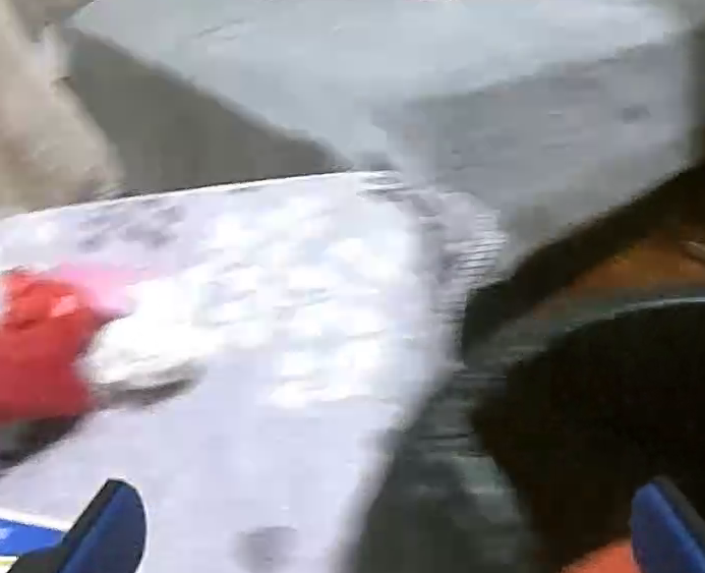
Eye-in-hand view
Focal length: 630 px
- sensor-to-spot at (249,350) distance: 33.1 cm
- sensor-to-spot at (306,470) distance: 26.1 cm
- sensor-to-spot at (79,163) distance: 69.8 cm
- sensor-to-spot at (375,35) distance: 93.0 cm
- sensor-to-spot at (91,265) distance: 43.4 cm
- sensor-to-spot at (667,146) distance: 104.8 cm
